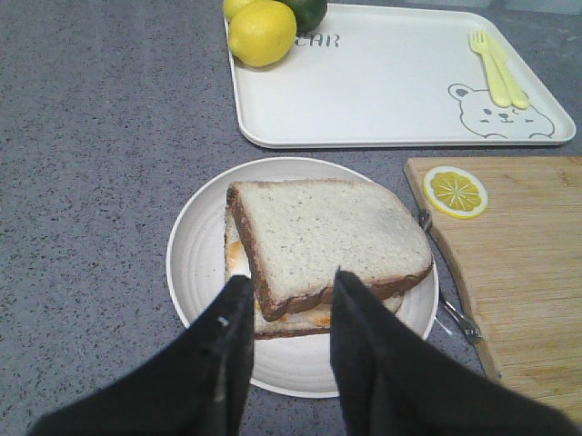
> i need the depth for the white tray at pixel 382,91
Approximately 51.3 centimetres
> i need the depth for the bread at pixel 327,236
Approximately 31.2 centimetres
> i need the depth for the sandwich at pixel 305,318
Approximately 30.2 centimetres
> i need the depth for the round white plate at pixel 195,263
Approximately 33.1 centimetres
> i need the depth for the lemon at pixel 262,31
Approximately 46.6 centimetres
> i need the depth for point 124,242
Approximately 34.2 centimetres
